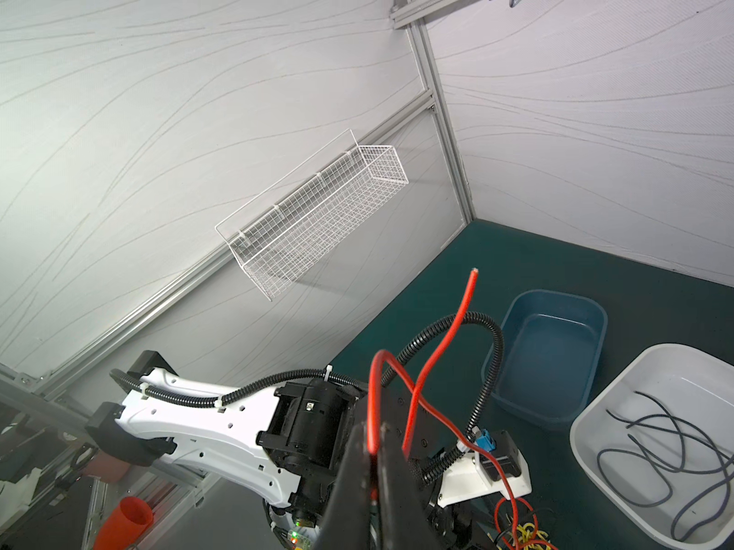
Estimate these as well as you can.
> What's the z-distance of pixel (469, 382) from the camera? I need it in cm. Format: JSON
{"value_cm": 64.3}
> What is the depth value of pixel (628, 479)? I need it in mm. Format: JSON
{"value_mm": 438}
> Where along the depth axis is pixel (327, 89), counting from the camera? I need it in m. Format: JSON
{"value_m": 0.662}
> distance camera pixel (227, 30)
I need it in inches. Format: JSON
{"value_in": 21.3}
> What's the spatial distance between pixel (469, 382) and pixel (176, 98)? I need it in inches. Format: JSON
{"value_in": 29.3}
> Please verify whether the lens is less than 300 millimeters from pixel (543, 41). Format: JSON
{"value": false}
